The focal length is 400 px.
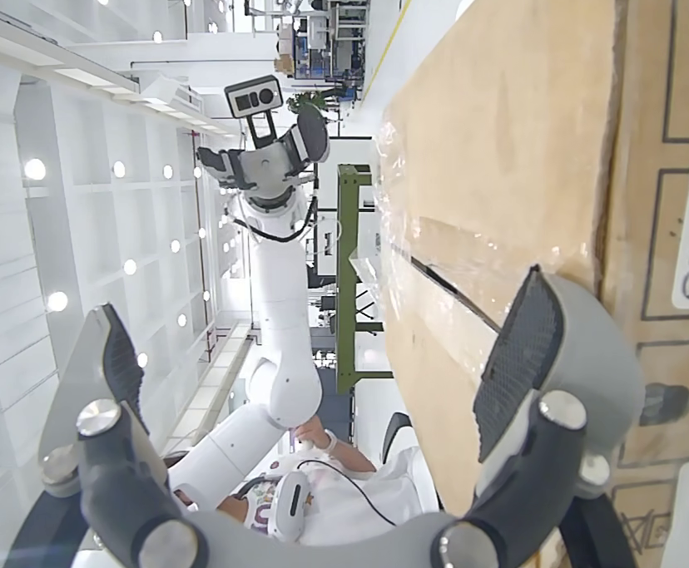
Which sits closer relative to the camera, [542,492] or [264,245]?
[542,492]

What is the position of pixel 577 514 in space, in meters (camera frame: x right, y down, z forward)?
(0.044, 0.044, 0.073)

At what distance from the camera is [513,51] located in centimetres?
10.5

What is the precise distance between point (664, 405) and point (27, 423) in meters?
5.839

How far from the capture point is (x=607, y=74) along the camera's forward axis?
7.6 cm

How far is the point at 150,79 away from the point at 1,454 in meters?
5.135

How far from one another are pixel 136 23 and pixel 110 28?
47.1cm

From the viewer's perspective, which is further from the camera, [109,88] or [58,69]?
[109,88]

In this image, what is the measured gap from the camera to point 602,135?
7.9 cm

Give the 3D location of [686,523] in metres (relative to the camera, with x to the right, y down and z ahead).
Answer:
(0.091, 0.064, 0.099)

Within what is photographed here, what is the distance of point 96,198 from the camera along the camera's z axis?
17.116 ft

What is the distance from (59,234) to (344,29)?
15.362 ft

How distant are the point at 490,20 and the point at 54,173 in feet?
18.775

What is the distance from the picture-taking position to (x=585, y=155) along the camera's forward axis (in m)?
0.085

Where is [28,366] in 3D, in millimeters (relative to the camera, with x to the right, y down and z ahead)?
(-3618, 938, 4358)

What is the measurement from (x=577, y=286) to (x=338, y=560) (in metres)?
0.071

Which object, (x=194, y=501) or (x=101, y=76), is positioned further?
(x=101, y=76)

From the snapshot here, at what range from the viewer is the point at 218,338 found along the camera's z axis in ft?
24.742

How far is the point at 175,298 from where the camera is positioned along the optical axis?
6879mm

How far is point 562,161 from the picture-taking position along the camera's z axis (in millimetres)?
87

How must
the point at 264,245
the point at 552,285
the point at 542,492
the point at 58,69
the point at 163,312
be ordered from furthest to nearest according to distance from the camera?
the point at 163,312 > the point at 58,69 > the point at 264,245 > the point at 552,285 > the point at 542,492

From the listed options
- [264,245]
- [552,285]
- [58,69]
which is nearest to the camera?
[552,285]

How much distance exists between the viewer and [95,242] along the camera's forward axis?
17.130 ft
